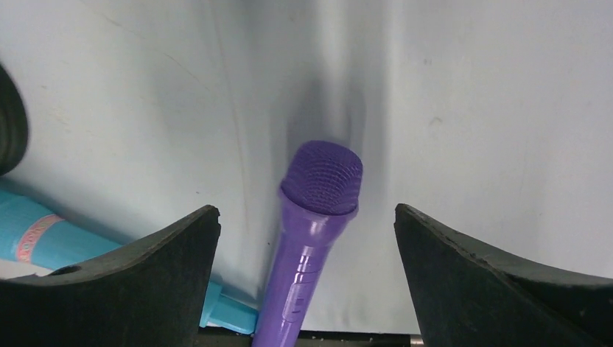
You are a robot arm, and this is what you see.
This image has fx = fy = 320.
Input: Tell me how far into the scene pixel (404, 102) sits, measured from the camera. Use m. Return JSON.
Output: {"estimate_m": 0.192}
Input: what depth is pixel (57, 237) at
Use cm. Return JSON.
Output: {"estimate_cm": 22.4}
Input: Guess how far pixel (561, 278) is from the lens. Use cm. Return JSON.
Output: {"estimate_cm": 6.4}
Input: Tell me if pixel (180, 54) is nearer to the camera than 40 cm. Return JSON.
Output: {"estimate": true}
